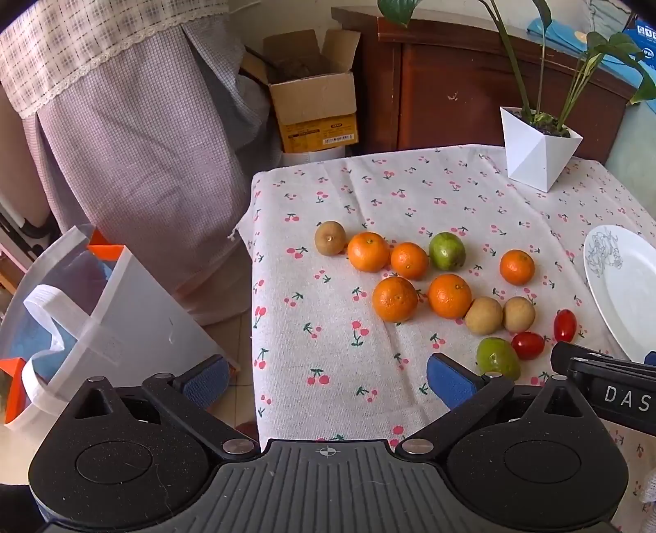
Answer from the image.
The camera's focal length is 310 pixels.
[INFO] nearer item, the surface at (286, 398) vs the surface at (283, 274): The surface at (286, 398)
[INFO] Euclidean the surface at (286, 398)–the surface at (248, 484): 14 cm
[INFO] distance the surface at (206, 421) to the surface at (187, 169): 39 cm
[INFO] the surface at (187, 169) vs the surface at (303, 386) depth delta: 18 cm
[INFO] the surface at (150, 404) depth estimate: 8 cm
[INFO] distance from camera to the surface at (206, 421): 7 cm
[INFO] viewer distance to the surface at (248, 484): 5 cm
